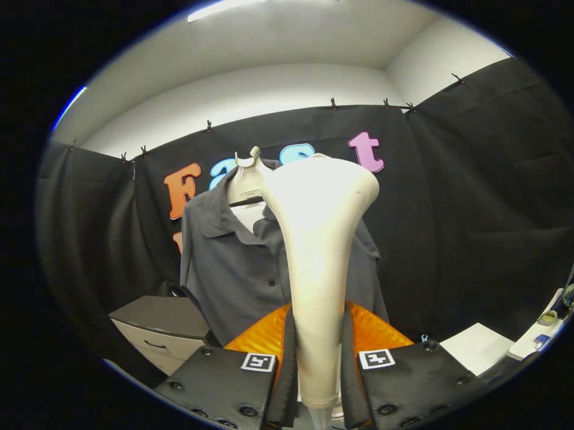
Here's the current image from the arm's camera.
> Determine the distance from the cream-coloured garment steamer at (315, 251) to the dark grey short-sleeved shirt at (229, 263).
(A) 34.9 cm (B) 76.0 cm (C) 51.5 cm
A
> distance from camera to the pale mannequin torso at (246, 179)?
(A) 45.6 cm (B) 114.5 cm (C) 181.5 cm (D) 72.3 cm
A
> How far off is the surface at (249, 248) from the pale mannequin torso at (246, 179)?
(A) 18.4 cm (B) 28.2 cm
A
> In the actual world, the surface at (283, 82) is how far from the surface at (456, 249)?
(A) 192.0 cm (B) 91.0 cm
A
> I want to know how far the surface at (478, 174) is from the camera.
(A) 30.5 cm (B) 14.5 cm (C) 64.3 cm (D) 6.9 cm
C
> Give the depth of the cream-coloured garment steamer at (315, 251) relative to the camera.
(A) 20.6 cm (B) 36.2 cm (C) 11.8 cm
C
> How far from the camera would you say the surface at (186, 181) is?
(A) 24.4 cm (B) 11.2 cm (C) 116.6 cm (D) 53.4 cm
C
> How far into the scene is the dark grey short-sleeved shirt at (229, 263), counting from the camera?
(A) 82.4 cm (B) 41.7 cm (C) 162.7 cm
B
